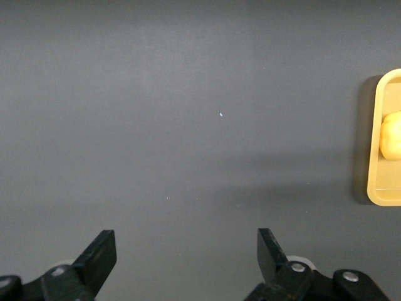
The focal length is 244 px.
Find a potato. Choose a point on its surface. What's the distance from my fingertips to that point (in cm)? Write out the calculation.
Where the fingertips would meet: pixel (187, 245), depth: about 16.4 cm
Potato: pixel (391, 136), depth: about 44.4 cm
Ahead = object depth - fingertip depth = 44.4 - 16.4 = 28.0 cm
Right of the fingertips: about 36.0 cm
Down from the fingertips: about -9.3 cm
Total distance = sqrt(ahead^2 + right^2 + down^2) = sqrt(28.0^2 + 36.0^2 + (-9.3)^2) = 46.5 cm
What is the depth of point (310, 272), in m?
0.101
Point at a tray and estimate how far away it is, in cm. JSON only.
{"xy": [384, 187], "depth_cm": 49.8}
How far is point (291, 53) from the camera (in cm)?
46.6
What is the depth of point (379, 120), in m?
0.452
